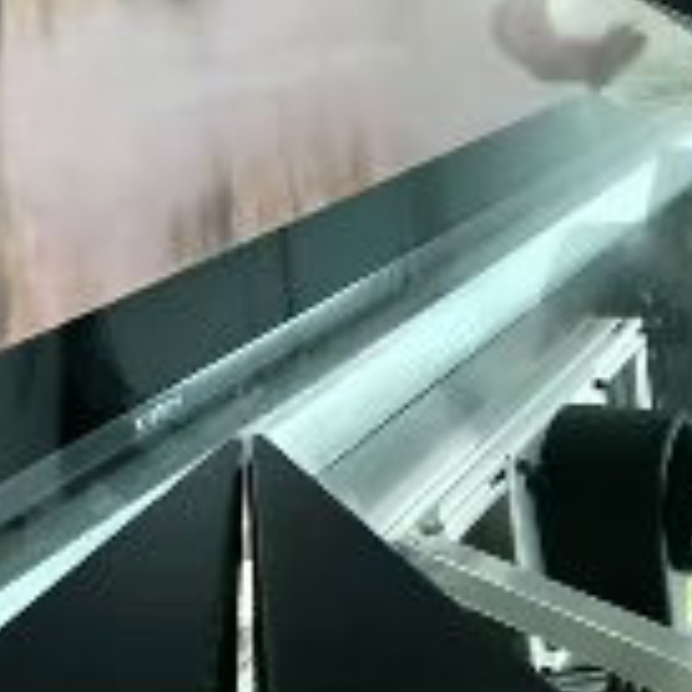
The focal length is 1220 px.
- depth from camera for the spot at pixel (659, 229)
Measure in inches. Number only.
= 37.5
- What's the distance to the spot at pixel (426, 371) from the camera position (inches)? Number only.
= 24.6
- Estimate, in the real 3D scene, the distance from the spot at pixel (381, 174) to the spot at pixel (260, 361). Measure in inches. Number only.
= 5.3
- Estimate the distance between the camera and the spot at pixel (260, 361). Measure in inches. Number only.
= 20.4
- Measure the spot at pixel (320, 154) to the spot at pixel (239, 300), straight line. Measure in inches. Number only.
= 3.5
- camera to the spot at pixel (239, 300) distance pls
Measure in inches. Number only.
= 19.8
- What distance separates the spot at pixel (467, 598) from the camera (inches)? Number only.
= 21.7
